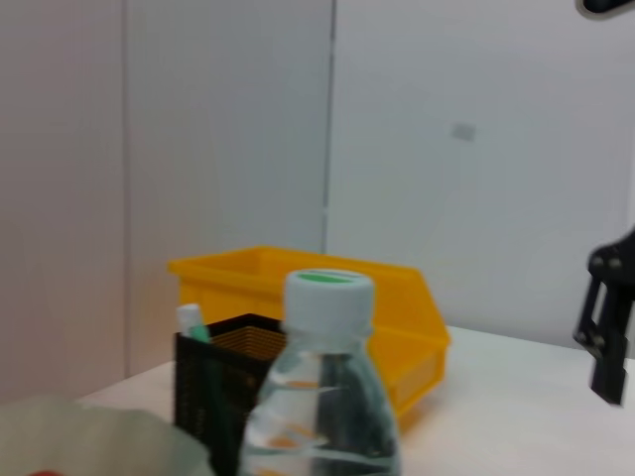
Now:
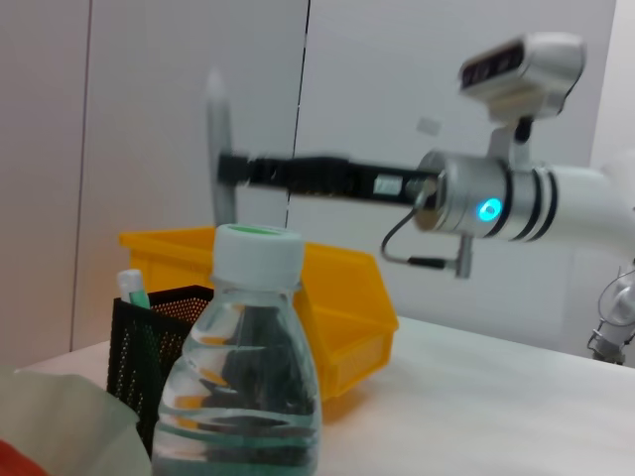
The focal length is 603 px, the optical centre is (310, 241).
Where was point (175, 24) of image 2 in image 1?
[210, 50]
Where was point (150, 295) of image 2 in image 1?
[209, 327]
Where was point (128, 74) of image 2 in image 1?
[168, 104]
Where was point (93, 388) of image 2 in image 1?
[161, 424]
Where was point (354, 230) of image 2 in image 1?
[394, 239]
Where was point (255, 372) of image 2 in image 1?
[334, 420]
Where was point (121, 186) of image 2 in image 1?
[167, 213]
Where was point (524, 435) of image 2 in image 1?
[587, 447]
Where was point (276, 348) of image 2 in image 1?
[353, 394]
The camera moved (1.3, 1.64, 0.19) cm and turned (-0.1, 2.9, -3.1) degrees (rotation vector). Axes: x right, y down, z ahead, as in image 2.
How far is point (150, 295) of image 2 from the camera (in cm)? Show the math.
Same point in image 1: (209, 327)
Lens distortion: small
Corrected for the turn = (209, 327) rotated by (0.1, -2.9, 3.1) degrees = (173, 320)
Parallax in y = 320 - 295 = 25 px
Pixels from centre = 320 - 241 = 79 px
Depth = (focal length × move down - pixels from centre × move ahead) / parallax = (603 × 1.64 - 79 × 0.19) / 25 = (988.92 - 15.01) / 25 = 973.91 / 25 = 39.0 cm
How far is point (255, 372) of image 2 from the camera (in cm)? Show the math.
Same point in image 1: (334, 420)
Lens distortion: small
Corrected for the turn = (334, 420) rotated by (0.1, -2.9, 3.1) degrees = (294, 419)
Parallax in y = 419 - 372 = 47 px
Pixels from centre = 419 - 241 = 178 px
Depth = (focal length × move down - pixels from centre × move ahead) / parallax = (603 × 1.64 - 178 × 0.19) / 47 = (988.92 - 33.82) / 47 = 955.1 / 47 = 20.3 cm
